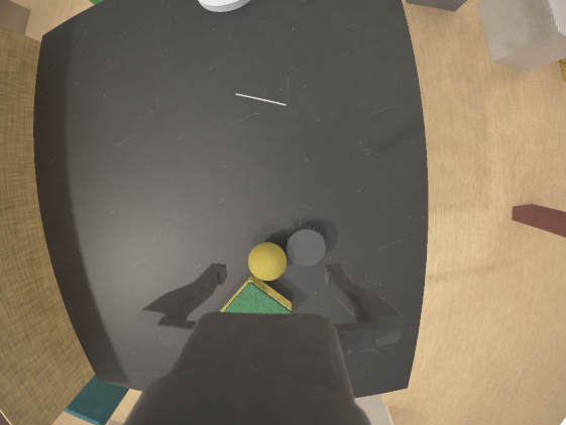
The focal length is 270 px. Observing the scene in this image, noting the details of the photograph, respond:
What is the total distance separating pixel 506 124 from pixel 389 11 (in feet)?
4.760

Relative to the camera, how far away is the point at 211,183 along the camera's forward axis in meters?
0.329

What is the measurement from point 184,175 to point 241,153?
8.1 centimetres

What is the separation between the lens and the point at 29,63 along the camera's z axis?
0.305 m

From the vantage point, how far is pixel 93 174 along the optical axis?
334 millimetres

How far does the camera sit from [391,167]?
1.032 ft

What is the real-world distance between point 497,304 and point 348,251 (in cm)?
175.8

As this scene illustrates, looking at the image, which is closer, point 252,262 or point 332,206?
point 252,262

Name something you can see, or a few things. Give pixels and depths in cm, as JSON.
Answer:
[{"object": "cap", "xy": [306, 245], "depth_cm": 31.6}, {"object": "ball", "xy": [267, 261], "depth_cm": 29.6}]

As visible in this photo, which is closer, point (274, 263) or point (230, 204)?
point (274, 263)

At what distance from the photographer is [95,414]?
0.727 m

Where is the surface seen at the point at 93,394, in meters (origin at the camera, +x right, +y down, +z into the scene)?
(-0.911, 0.864, 0.845)

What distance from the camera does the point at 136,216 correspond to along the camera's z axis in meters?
0.341

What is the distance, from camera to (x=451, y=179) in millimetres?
1198

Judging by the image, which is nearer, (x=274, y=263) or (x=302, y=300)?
(x=274, y=263)

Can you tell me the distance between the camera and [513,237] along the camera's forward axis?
1232mm

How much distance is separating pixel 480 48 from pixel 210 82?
1.639m

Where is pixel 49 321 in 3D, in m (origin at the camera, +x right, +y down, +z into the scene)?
(-0.468, 0.218, 0.362)
